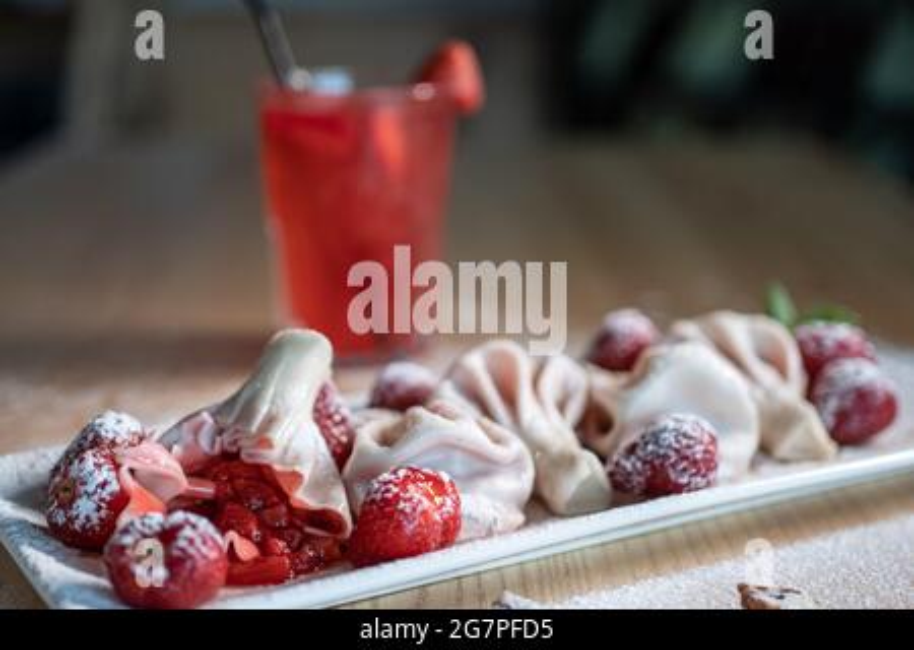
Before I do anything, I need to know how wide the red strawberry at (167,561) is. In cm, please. Probably around 3.3 centimeters.
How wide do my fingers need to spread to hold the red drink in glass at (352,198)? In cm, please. The red drink in glass at (352,198): about 7.3 centimeters.
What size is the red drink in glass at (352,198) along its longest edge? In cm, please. I'd guess 10.7 centimeters.
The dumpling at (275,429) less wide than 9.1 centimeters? yes
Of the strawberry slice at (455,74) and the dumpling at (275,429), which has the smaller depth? The dumpling is the nearer one.
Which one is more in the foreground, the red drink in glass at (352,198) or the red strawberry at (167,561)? The red strawberry is nearer the lens.
